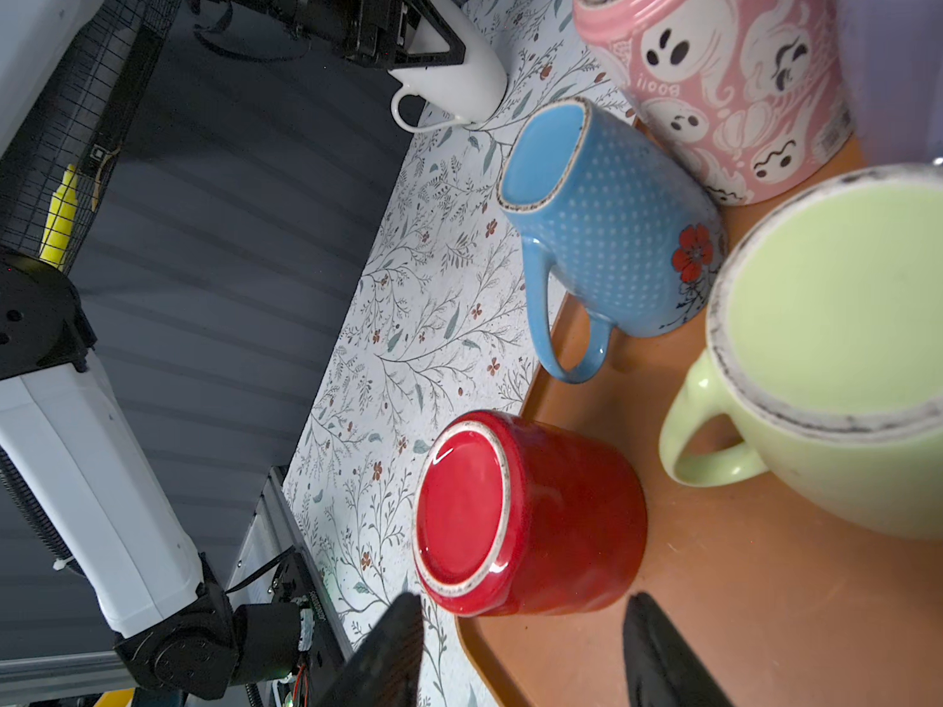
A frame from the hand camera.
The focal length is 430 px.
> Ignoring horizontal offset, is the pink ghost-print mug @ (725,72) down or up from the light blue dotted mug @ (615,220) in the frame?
up
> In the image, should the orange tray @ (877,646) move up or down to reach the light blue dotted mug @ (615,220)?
up
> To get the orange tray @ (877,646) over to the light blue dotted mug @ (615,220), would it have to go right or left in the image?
left
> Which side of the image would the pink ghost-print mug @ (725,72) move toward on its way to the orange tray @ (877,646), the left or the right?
right
